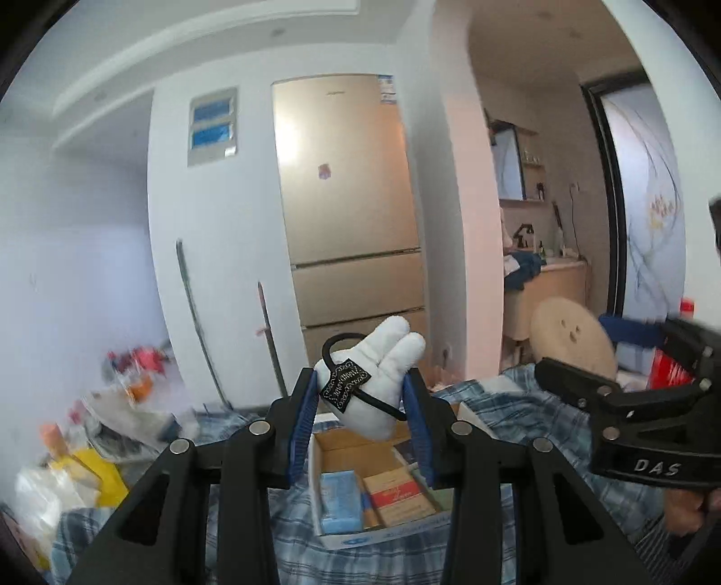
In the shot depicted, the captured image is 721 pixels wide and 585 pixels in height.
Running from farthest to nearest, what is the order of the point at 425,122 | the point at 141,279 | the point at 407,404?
the point at 141,279 > the point at 425,122 > the point at 407,404

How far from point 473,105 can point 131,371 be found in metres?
3.238

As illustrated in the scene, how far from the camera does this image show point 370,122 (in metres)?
0.955

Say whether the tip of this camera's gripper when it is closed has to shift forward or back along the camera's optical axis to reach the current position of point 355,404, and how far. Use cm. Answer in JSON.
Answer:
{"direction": "back", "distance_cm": 1.9}

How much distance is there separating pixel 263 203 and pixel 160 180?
738 millimetres

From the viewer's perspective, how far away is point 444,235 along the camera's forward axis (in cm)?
139.0

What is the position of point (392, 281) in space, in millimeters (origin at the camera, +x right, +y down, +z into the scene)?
(131, -88, 1110)

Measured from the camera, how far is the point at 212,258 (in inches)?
56.46

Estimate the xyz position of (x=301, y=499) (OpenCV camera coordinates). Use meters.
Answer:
(-0.076, 0.254, 0.287)

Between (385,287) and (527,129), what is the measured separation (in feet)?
5.900

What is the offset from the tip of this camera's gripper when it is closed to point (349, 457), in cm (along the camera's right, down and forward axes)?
(-1.6, 19.2, 23.4)

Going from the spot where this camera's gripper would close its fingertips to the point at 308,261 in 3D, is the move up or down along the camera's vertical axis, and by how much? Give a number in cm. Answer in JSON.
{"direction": "up", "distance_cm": 19.6}

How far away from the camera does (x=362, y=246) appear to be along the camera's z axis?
1.062 m

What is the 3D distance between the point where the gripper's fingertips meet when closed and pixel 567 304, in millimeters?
147

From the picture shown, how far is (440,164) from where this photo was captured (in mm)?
1265

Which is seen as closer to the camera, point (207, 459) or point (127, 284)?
point (207, 459)

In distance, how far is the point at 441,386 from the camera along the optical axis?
1.437 metres

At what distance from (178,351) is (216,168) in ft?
3.821

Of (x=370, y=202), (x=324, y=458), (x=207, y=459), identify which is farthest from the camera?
(x=370, y=202)

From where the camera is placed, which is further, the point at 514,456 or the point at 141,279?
the point at 141,279

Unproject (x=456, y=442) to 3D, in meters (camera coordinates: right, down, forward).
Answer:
(0.029, 0.042, 0.073)

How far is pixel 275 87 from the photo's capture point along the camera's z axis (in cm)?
84.8

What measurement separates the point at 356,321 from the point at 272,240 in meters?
0.732

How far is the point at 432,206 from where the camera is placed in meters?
1.458

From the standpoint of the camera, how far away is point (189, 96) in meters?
1.147

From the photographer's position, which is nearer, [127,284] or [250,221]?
[250,221]

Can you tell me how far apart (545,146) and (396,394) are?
8.113ft
